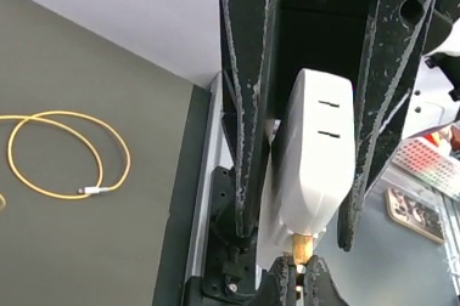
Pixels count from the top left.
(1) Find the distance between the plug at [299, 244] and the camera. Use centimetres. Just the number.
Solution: 14.8
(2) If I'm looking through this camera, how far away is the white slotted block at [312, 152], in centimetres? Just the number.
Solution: 13.8
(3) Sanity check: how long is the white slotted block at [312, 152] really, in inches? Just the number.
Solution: 2.1
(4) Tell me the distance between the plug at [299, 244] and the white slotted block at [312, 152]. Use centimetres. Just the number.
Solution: 2.9
